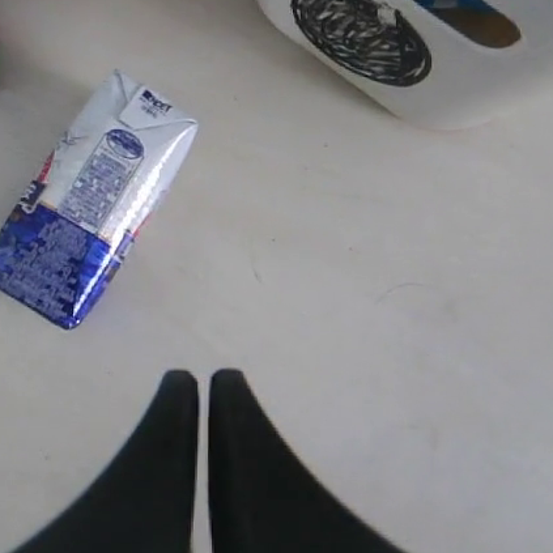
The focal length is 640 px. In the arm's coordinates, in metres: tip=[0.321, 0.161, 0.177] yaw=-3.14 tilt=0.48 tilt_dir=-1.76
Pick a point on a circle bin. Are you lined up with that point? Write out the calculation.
Circle bin: at (426, 71)
Going straight down, the gripper lands at: (164, 353)
Error right in the picture ≈ 0.104 m
Error up in the picture ≈ 0.123 m
Picture right, in the arm's axes = (cos(yaw), sin(yaw)) = (cos(-3.14), sin(-3.14)) = (-1.000, -0.002)
Picture up, in the arm's axes = (-sin(yaw), cos(yaw)) = (0.002, -1.000)
Move = error right × picture right + error up × picture up = 0.104 × (-1.000, -0.002) + 0.123 × (0.002, -1.000) = (-0.104, -0.123) m
New position = tip + move = (0.321, 0.161) + (-0.104, -0.123) = (0.217, 0.038) m
Length of the move = √((-0.104)² + (-0.123)²) = 0.161 m
Lined up (within 0.02 m)? 0.161 ≥ 0.02, so no
